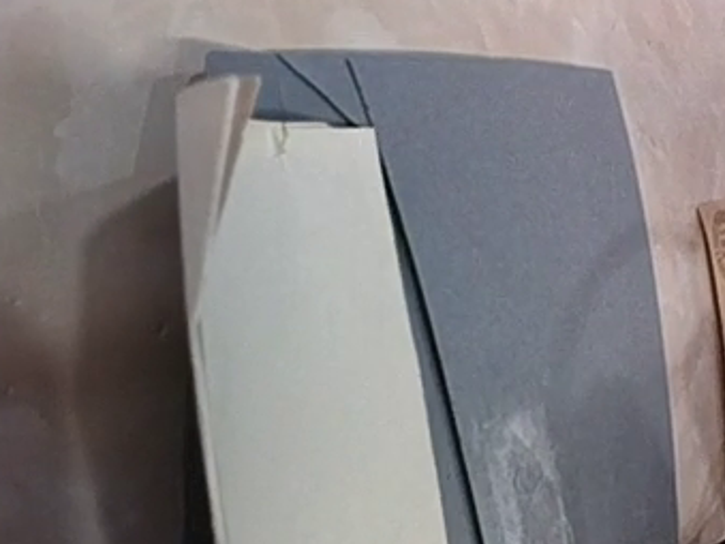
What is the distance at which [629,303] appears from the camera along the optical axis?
0.621 feet

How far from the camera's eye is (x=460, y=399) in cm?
14.5

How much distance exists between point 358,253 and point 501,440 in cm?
5.1

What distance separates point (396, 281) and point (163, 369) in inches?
1.88

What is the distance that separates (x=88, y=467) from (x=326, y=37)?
0.282 feet

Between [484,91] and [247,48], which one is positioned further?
[484,91]

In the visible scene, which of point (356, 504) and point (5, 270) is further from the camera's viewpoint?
point (356, 504)

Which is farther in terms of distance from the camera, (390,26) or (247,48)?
(390,26)

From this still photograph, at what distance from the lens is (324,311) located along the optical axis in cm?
12.6

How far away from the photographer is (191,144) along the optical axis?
11.5 centimetres

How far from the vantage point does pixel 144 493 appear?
104mm

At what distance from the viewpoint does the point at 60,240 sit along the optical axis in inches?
3.96

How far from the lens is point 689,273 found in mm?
215

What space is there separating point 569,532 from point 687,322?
0.08 metres

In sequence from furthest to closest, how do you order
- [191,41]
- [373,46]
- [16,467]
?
[373,46] → [191,41] → [16,467]

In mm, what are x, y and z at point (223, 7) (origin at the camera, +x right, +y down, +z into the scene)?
(-23, -45, 122)

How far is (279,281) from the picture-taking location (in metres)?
0.12

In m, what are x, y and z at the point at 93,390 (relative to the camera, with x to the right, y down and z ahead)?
(-0.038, 0.017, 0.101)

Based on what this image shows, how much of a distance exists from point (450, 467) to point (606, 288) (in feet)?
0.23

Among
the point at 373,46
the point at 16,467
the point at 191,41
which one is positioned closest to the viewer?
the point at 16,467

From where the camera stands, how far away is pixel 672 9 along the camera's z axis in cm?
23.2

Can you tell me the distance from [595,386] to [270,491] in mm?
94

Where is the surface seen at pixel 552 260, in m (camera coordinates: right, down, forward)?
(0.043, -0.003, 0.169)
